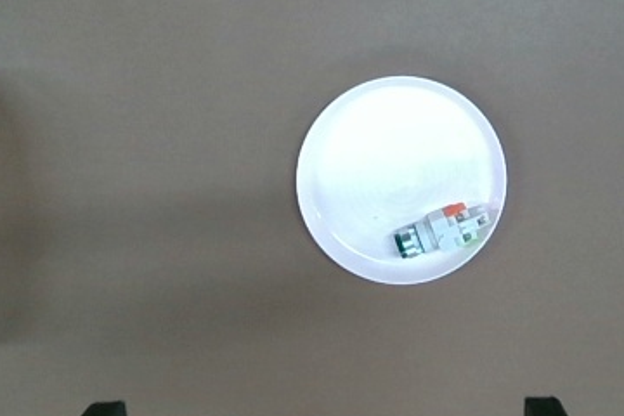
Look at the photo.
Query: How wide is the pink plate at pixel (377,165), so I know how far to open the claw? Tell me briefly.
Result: For the pink plate at pixel (377,165), the width is 0.185 metres.
